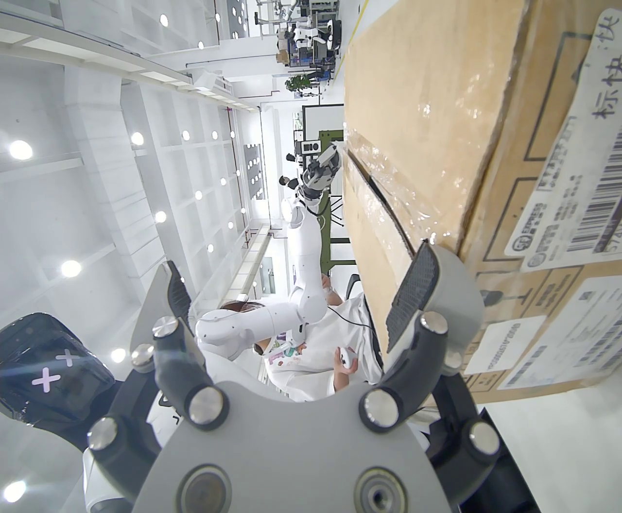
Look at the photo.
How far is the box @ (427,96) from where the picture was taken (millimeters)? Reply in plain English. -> The box @ (427,96) sits about 99 millimeters away.
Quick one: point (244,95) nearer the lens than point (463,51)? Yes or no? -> no
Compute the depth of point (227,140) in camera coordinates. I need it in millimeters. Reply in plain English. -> Roughly 7436 millimeters.
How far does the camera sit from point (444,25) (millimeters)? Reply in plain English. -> Looks like 80 millimeters.
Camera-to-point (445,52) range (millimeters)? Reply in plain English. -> The depth is 83 millimeters.
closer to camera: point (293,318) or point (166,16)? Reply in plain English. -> Going with point (293,318).
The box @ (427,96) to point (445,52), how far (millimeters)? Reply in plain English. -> Somewhere around 18 millimeters.
